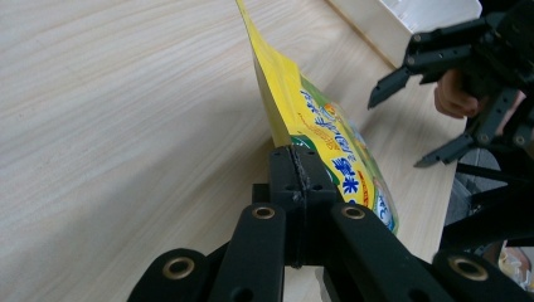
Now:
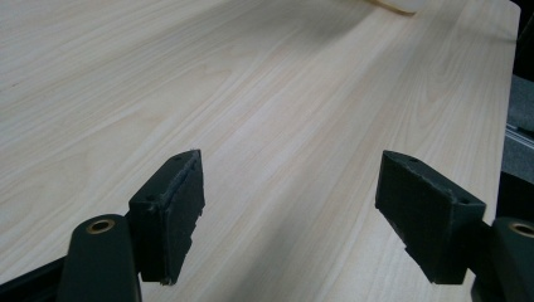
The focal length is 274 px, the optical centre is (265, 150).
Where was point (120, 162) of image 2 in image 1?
[120, 223]
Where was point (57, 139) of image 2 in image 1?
[41, 183]
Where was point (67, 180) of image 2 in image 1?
[57, 244]
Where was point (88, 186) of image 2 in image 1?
[84, 254]
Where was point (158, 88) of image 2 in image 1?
[162, 124]
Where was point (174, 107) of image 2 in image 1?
[180, 153]
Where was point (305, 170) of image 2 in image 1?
hidden
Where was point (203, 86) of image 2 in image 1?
[211, 128]
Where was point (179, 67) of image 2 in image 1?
[186, 97]
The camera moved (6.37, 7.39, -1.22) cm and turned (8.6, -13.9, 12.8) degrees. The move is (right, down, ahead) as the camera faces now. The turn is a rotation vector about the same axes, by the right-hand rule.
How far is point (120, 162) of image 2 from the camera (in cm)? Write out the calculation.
Match in image 1: (120, 223)
Lens distortion: small
Corrected for the turn = (120, 223) rotated by (-8.6, 13.9, -12.8) degrees = (214, 284)
Disparity in y = 284 - 162 = 122 px
Pixels from centre = 284 - 150 = 134 px
Depth = (focal length * move down - pixels from centre * move ahead) / disparity = (274 * 7.39 - 134 * (-1.22)) / 122 = (2024.86 - (-163.48)) / 122 = 2188.34 / 122 = 17.9 cm
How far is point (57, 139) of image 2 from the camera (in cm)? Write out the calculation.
Match in image 1: (41, 183)
Lens distortion: small
Corrected for the turn = (41, 183) rotated by (-8.6, 13.9, -12.8) degrees = (144, 255)
Disparity in y = 255 - 139 = 116 px
Pixels from centre = 255 - 150 = 105 px
Depth = (focal length * move down - pixels from centre * move ahead) / disparity = (274 * 7.39 - 105 * (-1.22)) / 116 = (2024.86 - (-128.1)) / 116 = 2152.96 / 116 = 18.6 cm
